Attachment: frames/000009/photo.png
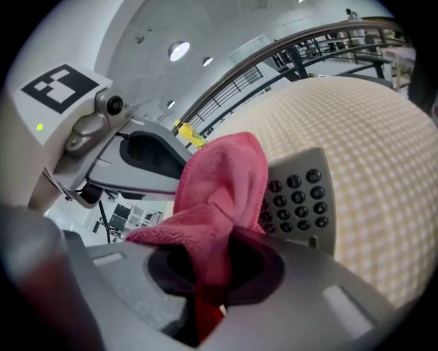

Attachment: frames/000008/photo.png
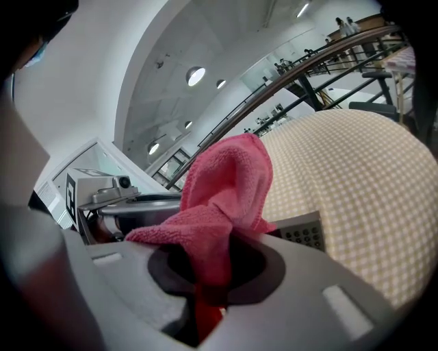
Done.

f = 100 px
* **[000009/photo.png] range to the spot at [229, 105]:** 5.8 m
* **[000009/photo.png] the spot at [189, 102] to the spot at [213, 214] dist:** 7.3 m
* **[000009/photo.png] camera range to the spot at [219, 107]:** 5.8 m
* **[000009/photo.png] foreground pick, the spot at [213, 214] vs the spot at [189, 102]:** the spot at [213, 214]
